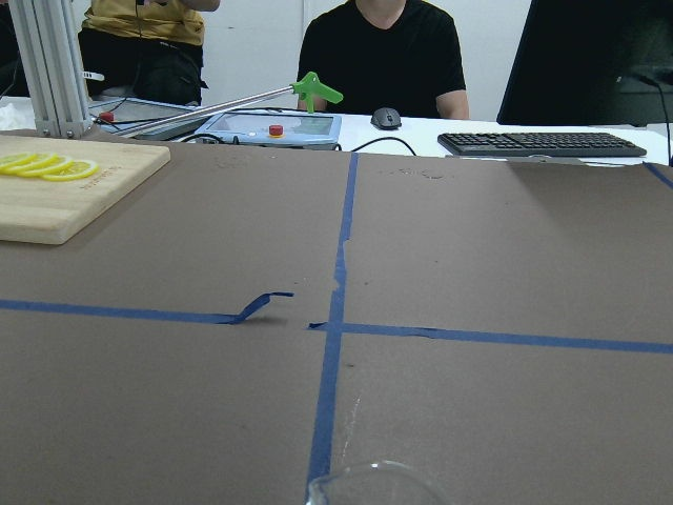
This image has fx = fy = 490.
Prompt: Determine the distance from the point at (x=595, y=289) to the point at (x=446, y=271). Measure in centimeters. Reply in plain English.
Response: The distance is about 11.7 cm.

Prompt: please estimate depth for the point at (x=556, y=284)
Measure in centimeters. Reply in plain English.
Response: The camera is 39.3 cm from the point at (x=556, y=284).

Prompt: What's the camera's distance to the point at (x=634, y=321), in centimeters? Reply in plain English.
Response: It's about 35.2 cm away.

